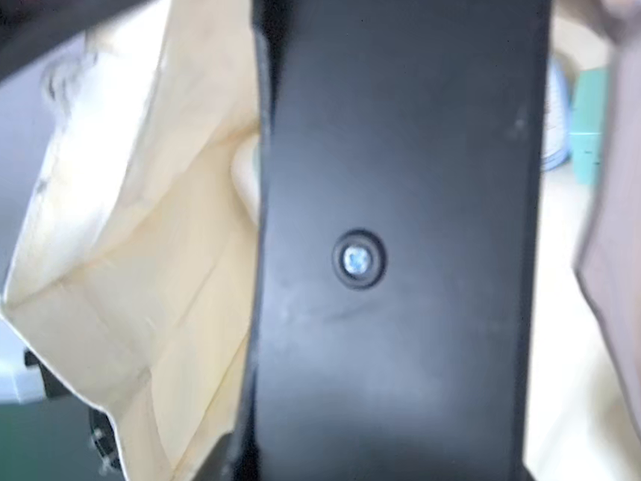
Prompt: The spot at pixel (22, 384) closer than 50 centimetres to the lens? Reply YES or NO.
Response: YES

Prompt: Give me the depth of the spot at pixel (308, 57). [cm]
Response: 8.4 centimetres

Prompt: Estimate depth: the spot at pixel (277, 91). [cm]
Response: 8.6 centimetres

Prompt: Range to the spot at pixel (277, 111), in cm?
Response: 8.6 centimetres

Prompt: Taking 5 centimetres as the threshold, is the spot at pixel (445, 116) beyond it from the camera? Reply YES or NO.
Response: YES

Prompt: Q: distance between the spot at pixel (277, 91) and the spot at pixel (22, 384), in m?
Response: 0.383 metres

